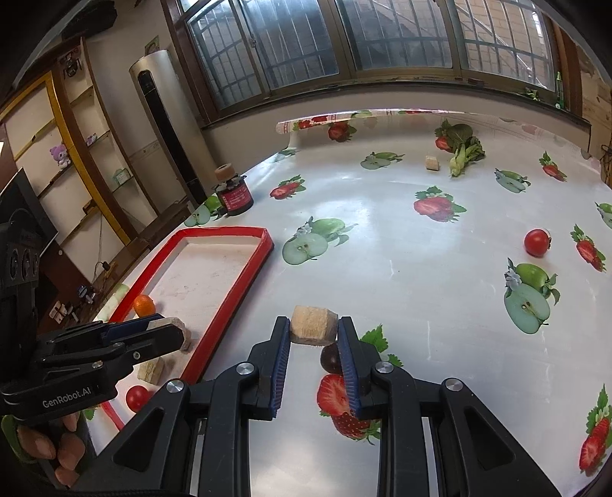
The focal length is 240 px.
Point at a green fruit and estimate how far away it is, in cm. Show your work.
Location: (302, 247)
Endpoints: (282, 256), (324, 238)
Size in pixels = √((324 − 282)² + (256 − 238)²) = 46 px
Actual size ≈ 5.7 cm
Distance = focal length × actual size ÷ size in pixels = 240 × 5.7 ÷ 46 = 29.7 cm
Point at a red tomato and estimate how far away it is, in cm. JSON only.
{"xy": [137, 395], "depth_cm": 16.1}
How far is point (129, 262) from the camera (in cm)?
139.5
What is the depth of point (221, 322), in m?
0.22
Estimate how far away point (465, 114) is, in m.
0.34
